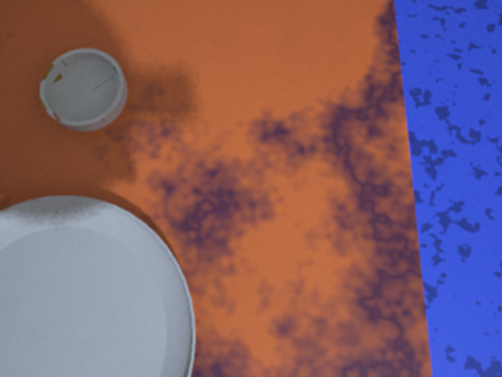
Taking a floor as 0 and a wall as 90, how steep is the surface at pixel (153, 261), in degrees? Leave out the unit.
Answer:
21
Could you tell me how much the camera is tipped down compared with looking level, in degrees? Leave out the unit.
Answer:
76
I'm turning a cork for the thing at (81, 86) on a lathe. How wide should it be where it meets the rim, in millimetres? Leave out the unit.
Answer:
46
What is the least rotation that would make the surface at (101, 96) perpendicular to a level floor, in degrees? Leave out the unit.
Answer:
90
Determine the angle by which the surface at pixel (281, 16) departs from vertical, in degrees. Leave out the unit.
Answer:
90
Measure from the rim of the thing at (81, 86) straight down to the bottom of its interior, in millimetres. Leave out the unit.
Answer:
8
